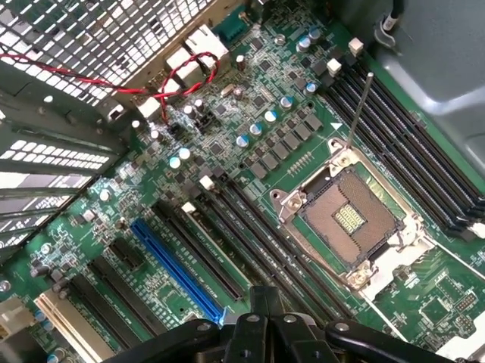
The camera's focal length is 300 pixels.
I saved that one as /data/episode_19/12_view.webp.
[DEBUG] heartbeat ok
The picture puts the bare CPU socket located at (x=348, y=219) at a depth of twenty-one centimetres.
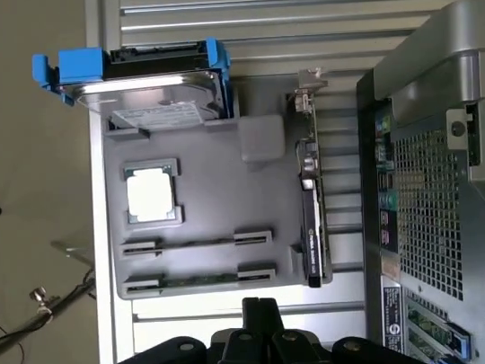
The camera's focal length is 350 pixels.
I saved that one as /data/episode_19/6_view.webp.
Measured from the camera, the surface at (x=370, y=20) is thirty-seven centimetres away.
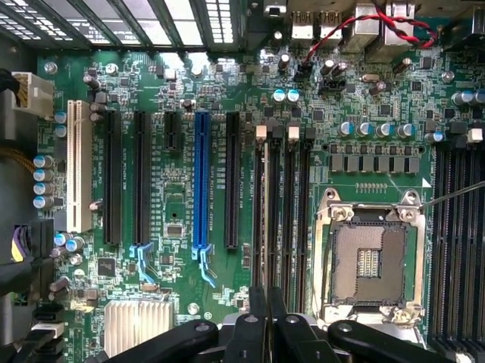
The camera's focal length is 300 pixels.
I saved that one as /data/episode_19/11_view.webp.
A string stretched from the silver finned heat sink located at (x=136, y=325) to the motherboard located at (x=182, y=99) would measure sixteen centimetres.
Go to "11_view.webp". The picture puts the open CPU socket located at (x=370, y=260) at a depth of twenty-one centimetres.
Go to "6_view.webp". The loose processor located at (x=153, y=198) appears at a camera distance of thirty-four centimetres.
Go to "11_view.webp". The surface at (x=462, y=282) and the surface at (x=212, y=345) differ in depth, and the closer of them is the surface at (x=212, y=345).
